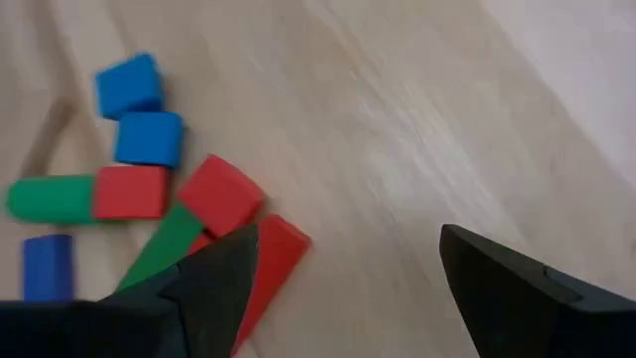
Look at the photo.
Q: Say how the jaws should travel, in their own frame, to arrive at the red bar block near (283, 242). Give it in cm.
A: It's 2.9 cm to the left, 2.9 cm down and 4.2 cm forward in the gripper's frame.
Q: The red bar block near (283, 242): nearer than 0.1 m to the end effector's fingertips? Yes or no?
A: Yes.
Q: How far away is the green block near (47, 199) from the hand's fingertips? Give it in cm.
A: Looks like 18.3 cm.
